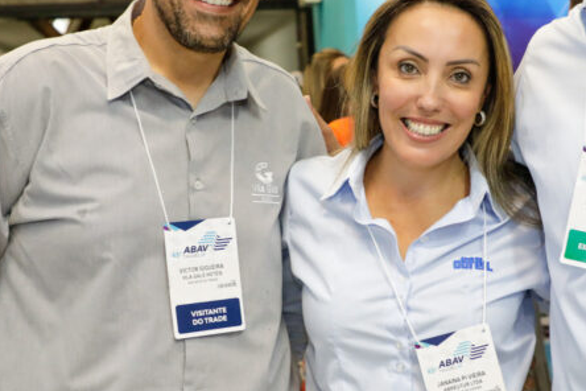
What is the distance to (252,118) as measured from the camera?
6.66ft

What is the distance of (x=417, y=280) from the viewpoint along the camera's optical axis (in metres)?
1.88

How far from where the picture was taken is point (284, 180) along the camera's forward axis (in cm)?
206

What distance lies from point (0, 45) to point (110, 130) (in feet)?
21.3

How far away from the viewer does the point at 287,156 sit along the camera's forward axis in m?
2.07

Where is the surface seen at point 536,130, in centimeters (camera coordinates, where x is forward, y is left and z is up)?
(189, -43, 12)

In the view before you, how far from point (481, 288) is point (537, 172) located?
226 mm

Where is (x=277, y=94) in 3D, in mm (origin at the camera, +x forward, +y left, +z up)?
(2118, 28, 196)

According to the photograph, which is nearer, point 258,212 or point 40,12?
point 258,212

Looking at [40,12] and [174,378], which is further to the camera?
[40,12]

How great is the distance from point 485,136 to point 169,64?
1.91 feet

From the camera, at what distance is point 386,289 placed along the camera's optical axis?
188 centimetres

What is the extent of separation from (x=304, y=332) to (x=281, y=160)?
352 millimetres

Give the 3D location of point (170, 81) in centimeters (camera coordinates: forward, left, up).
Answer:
(195, 21, 20)

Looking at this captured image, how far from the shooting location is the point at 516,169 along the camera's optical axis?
200cm

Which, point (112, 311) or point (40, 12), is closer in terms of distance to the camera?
point (112, 311)

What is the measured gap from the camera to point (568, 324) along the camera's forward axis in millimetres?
1722

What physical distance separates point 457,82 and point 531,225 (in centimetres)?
30

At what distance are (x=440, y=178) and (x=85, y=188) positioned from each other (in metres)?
0.63

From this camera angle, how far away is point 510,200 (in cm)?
194

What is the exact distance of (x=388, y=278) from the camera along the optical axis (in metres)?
1.88
